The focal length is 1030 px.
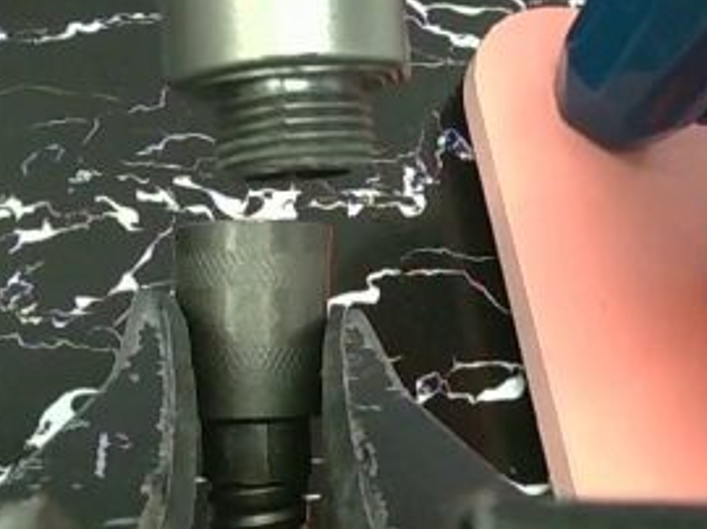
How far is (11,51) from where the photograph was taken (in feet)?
1.510

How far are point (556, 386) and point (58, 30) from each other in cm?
28.0

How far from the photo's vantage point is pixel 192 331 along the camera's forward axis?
13.3cm

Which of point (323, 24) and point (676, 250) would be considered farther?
point (676, 250)

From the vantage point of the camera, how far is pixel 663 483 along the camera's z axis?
1.356 ft

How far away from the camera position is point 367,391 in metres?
0.106

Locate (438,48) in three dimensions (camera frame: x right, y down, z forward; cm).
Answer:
(4.7, -12.1, 57.0)

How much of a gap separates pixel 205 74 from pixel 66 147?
1.100 ft

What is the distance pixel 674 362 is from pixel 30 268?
0.273 metres

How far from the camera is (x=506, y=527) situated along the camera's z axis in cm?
3.6

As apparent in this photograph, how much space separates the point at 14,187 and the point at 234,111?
12.55 inches

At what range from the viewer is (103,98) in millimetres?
463

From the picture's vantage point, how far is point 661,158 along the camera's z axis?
53.0 centimetres

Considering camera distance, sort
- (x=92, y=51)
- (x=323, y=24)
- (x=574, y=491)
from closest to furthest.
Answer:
(x=323, y=24) → (x=574, y=491) → (x=92, y=51)

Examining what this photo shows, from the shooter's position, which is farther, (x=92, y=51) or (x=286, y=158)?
(x=92, y=51)

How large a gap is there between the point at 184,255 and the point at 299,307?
0.055 feet

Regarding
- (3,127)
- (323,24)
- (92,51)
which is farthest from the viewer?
(92,51)

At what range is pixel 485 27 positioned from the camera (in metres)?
0.597

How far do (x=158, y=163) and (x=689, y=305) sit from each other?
0.813ft

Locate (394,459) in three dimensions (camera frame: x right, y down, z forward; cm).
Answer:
(0.3, 1.6, 8.9)

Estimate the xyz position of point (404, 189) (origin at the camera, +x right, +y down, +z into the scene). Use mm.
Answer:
(24, -36, 496)

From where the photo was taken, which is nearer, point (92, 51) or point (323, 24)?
point (323, 24)

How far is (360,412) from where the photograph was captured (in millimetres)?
100
